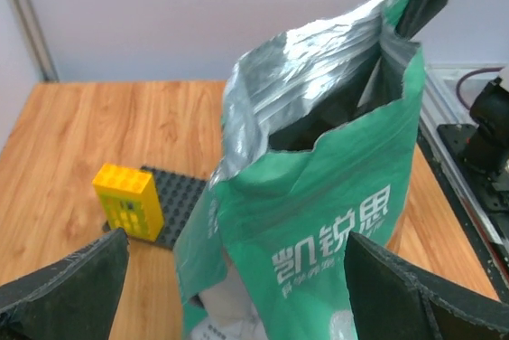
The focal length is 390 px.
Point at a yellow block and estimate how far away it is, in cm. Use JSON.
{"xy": [124, 185], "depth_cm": 45.3}
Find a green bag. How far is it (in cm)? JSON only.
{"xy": [286, 201], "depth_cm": 13.2}
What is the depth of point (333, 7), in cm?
74.6
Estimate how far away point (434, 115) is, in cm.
73.4
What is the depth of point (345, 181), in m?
0.141
